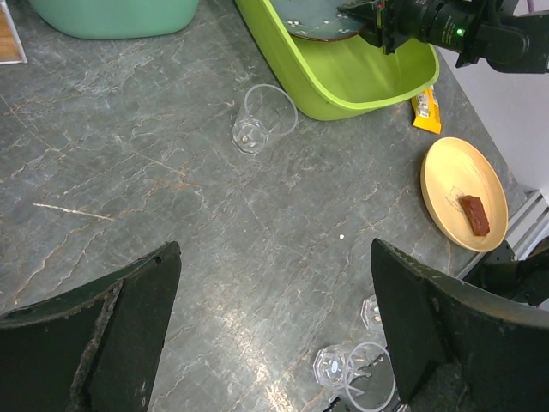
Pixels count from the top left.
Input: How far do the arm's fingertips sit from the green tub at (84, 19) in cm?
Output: 34.7 cm
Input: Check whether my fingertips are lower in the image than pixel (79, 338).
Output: no
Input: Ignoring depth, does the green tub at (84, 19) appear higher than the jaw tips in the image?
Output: yes
